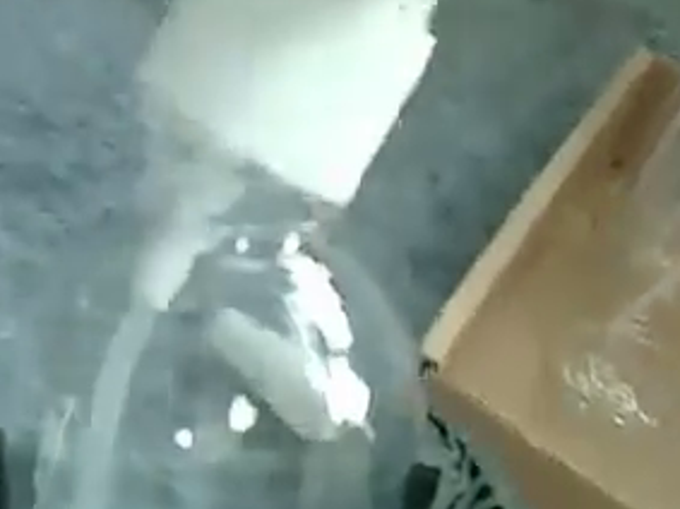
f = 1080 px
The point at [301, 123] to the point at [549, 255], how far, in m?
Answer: 0.243 m.
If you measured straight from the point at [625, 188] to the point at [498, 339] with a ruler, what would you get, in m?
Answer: 0.075 m.
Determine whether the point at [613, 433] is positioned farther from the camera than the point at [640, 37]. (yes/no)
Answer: No.
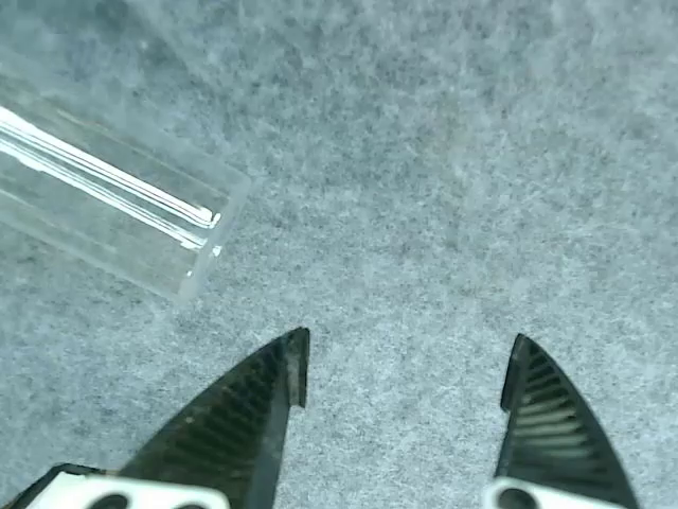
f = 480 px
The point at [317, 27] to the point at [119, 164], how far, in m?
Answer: 0.074 m.
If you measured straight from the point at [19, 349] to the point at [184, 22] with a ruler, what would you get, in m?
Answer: 0.126 m.
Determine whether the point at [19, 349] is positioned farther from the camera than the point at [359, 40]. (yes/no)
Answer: Yes.
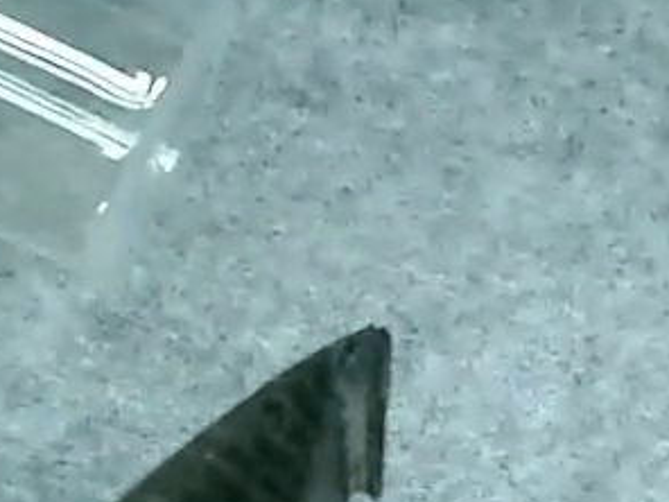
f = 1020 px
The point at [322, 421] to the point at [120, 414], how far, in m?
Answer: 0.086 m.
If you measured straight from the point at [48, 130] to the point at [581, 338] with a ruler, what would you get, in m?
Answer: 0.092 m.
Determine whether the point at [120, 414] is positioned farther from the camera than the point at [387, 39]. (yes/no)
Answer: Yes.
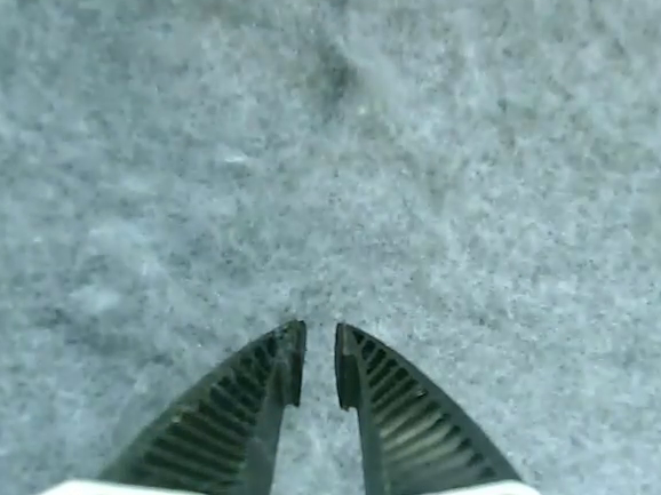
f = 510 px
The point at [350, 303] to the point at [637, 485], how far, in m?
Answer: 0.092 m.
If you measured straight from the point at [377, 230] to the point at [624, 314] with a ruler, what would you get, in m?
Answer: 0.073 m.
